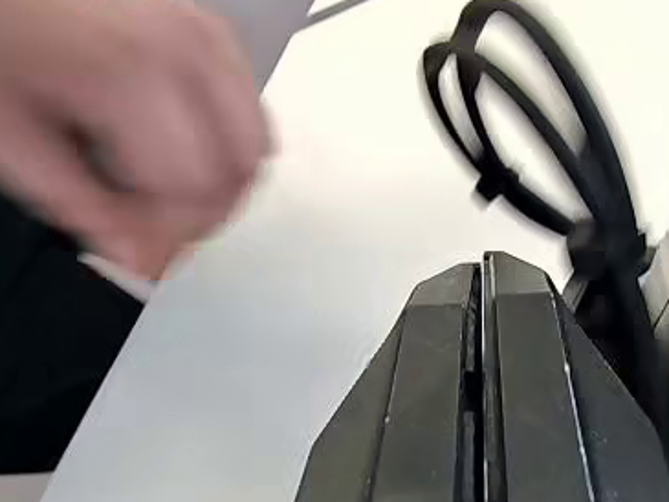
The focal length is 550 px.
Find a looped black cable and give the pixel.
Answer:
(488, 191)

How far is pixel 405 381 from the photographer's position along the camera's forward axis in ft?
0.215

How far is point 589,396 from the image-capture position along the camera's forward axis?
0.191 feet

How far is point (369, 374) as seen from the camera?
0.223ft

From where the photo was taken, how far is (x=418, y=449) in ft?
0.192

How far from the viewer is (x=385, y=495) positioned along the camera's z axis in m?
0.056

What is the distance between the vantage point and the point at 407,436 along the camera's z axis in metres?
0.060

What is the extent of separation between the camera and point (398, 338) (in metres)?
0.073

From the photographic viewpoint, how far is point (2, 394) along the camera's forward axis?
51.2 centimetres
